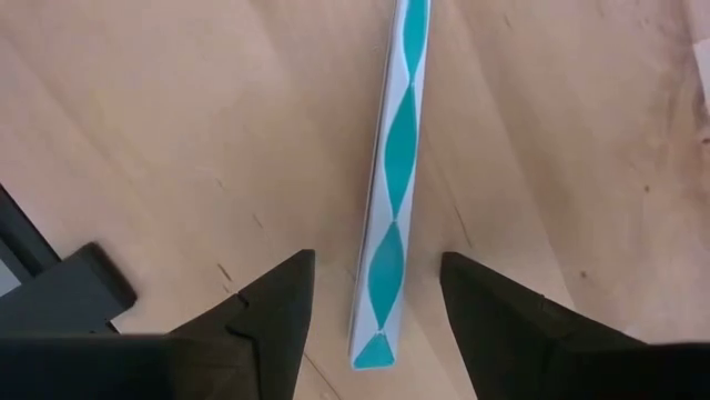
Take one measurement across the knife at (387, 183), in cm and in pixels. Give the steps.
True span ≈ 1.1 cm
Opposite edges: (371, 182), (413, 187)
Span in the image = √((413 - 371)² + (187 - 182)²) = 42 px
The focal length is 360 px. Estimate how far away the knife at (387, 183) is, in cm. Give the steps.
Distance from the camera = focal length × true span / span in the image = 360 × 1.1 / 42 = 9.4 cm
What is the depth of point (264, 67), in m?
0.095
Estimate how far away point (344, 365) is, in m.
0.124
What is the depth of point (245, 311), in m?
0.065
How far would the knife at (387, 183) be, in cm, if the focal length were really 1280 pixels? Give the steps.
Distance from the camera = focal length × true span / span in the image = 1280 × 1.1 / 42 = 33.5 cm
